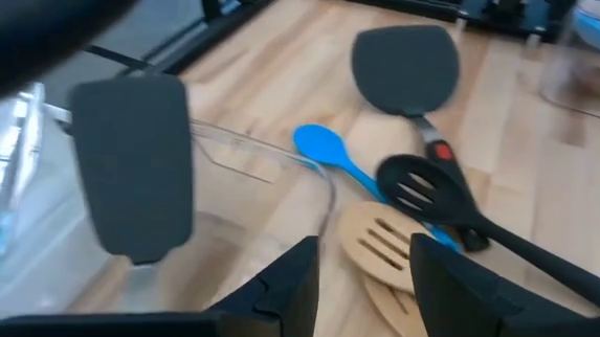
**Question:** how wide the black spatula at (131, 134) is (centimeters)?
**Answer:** about 6.9 centimeters

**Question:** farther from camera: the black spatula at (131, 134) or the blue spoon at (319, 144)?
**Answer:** the blue spoon

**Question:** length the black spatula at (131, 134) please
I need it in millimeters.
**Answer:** about 140 millimeters

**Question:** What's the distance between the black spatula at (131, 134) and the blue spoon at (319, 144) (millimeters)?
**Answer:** about 172 millimeters

